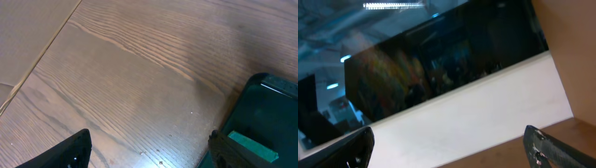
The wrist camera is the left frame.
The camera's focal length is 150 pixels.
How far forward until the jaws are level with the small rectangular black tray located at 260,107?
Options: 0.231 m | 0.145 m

0.145 m

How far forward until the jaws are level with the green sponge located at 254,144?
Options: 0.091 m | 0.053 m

0.091 m

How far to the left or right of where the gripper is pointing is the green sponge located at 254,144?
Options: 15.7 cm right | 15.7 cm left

15.7 cm right

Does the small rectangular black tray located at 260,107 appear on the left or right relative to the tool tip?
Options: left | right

right

